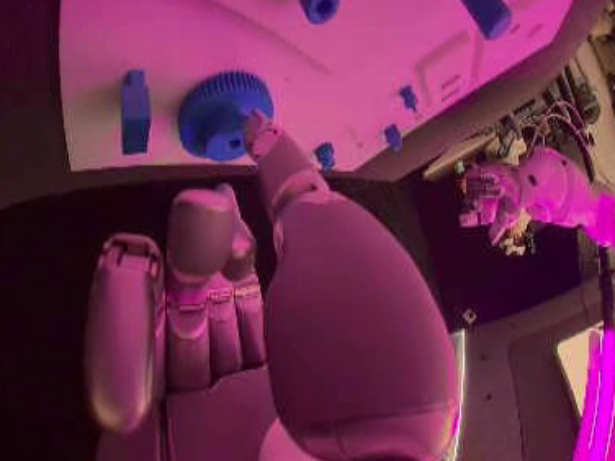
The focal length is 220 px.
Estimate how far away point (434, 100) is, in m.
0.196
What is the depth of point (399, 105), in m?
0.204
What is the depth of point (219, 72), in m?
0.101
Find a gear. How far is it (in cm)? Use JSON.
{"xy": [226, 113], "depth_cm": 11.0}
